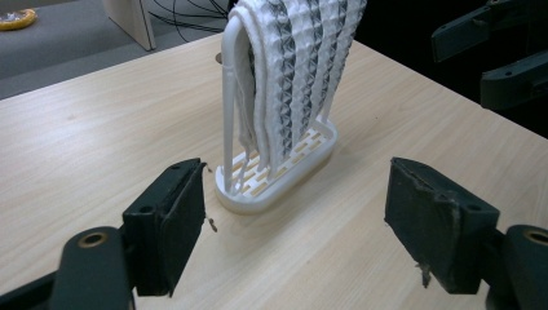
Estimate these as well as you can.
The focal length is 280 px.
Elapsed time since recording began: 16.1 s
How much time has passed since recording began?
16.1 s
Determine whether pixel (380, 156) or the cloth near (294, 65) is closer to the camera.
The cloth near (294, 65)
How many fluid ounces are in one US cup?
8 fluid ounces
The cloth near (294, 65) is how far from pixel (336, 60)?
7.9 cm
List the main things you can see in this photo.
Patterned cloth, rack, table, gripper fingers, cables
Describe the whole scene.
A white cloth with a grey pattern hangs over a white rack on a light wooden table. Black gripper fingers reach in from the bottom corners, and other dark mechanical parts show at the upper right. Some cables and a yellow-orange object are in the background.
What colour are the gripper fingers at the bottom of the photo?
Black
